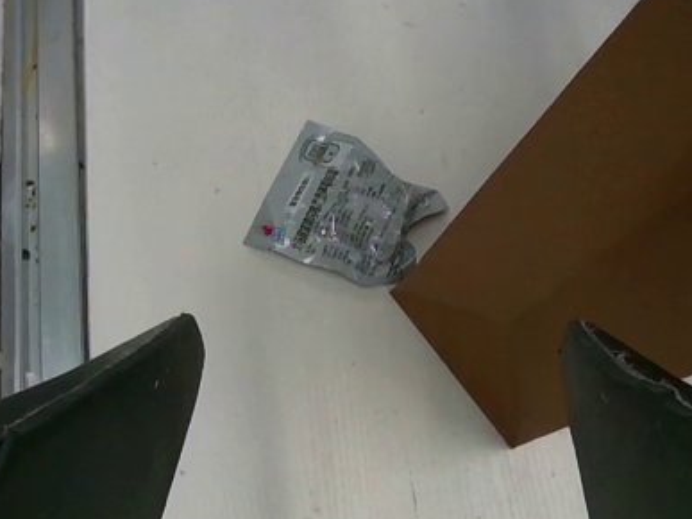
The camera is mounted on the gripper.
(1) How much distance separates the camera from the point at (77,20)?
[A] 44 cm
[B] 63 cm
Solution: [A] 44 cm
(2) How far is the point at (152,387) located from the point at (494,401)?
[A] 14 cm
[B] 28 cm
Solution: [B] 28 cm
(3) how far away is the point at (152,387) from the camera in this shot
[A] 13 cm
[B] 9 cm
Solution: [A] 13 cm
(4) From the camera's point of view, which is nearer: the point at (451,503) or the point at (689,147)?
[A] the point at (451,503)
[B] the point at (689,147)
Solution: [B] the point at (689,147)
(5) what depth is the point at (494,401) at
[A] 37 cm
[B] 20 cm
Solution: [A] 37 cm
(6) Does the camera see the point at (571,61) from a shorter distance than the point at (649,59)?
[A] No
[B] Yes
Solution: [A] No
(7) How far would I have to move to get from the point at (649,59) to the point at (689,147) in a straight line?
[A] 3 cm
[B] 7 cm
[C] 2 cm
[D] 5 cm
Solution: [A] 3 cm
